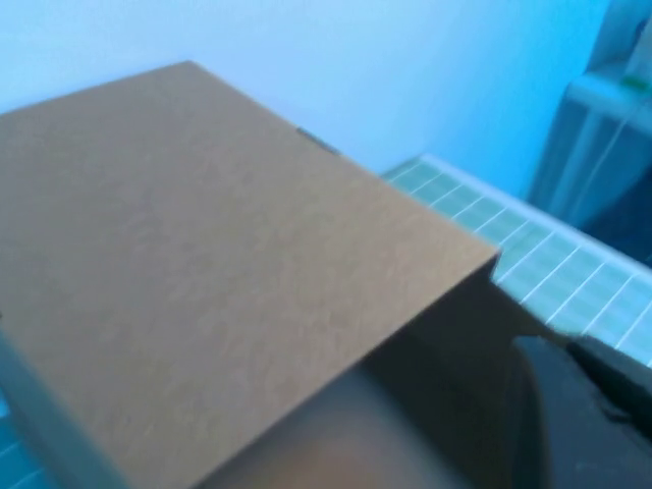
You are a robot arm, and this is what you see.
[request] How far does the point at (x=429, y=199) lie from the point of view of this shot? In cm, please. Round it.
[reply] Estimated at 90 cm.
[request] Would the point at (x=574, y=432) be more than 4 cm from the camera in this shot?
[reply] yep
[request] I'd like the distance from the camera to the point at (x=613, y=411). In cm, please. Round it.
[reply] Around 9 cm.
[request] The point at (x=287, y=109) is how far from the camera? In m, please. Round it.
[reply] Roughly 0.68 m from the viewpoint.
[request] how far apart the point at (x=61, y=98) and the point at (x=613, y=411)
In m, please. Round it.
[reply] My estimate is 0.47 m.
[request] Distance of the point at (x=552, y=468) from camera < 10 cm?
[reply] yep
